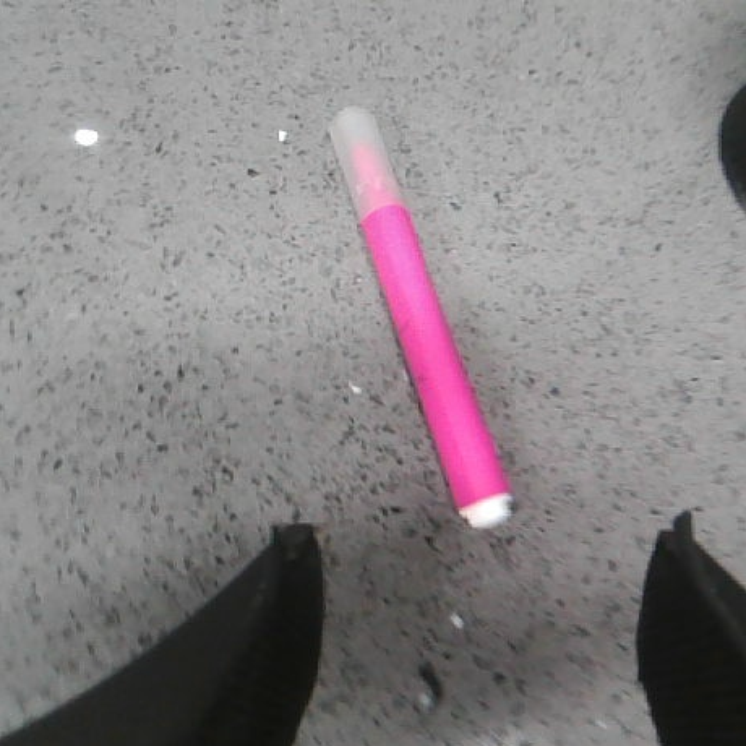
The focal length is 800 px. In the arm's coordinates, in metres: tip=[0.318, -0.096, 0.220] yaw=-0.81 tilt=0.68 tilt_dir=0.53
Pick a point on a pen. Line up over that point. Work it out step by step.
Pen: at (474, 471)
Where the gripper would land: (402, 590)
Gap right in the image: about 0.016 m
Gap up in the image: about 0.032 m
Image right, in the arm's axes = (cos(yaw), sin(yaw)) = (cos(-0.81), sin(-0.81)) = (0.689, -0.724)
Image up, in the arm's axes = (-sin(yaw), cos(yaw)) = (0.724, 0.689)
Move = gap right * image right + gap up * image up = 0.016 * (0.689, -0.724) + 0.032 * (0.724, 0.689) = (0.034, 0.010) m
New position = tip + move = (0.318, -0.096) + (0.034, 0.010) = (0.352, -0.086) m
Length of the move = sqrt(0.034^2 + 0.010^2) = 0.035 m
Lined up to begin with (within 0.02 m)? 0.035 >= 0.02, so no
